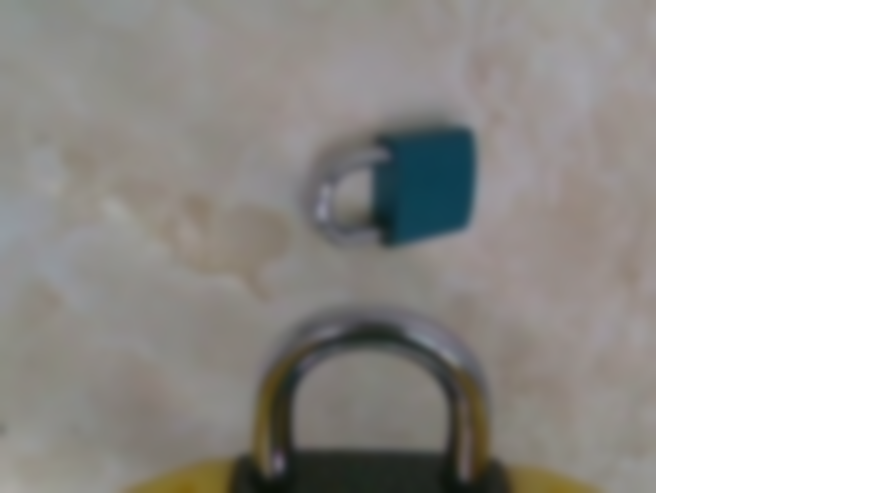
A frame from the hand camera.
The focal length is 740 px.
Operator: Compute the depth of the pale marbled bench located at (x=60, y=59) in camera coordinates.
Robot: 7.3 inches
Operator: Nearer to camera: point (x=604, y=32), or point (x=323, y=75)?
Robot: point (x=323, y=75)
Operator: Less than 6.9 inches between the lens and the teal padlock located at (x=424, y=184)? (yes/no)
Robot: no
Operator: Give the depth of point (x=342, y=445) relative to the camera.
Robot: 10.9 inches
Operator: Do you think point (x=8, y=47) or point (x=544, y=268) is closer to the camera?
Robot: point (x=8, y=47)
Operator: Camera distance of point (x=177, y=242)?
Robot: 8.5 inches
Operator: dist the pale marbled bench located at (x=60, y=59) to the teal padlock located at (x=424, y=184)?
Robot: 4.6 inches
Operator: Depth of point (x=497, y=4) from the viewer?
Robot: 10.1 inches
